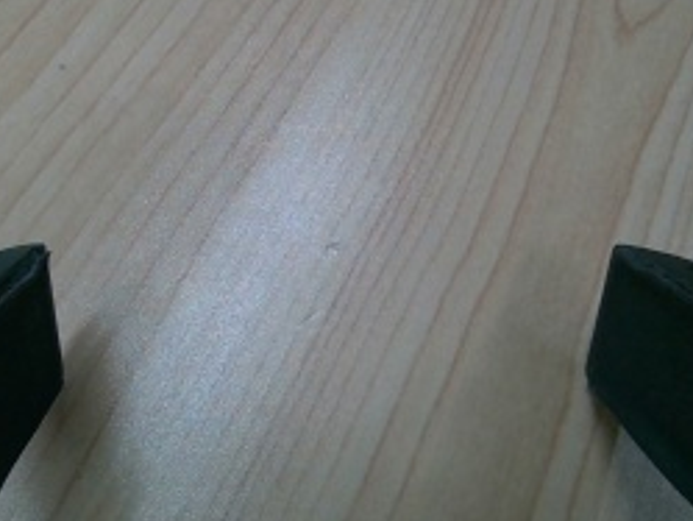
Estimate the distance between the camera and the surface at [98, 463]. Use millimeters. Reply in plain English. Answer: Roughly 92mm from the viewpoint.
Compute the depth of the surface at [249, 288] in camera coordinates. Use millimeters. Reply in plain English. Answer: Its depth is about 107mm.
In three-dimensional space, how far apart are the surface at [288, 23] and the surface at [98, 463], in millimeters? Reply in plain English. Answer: Straight line: 99mm.
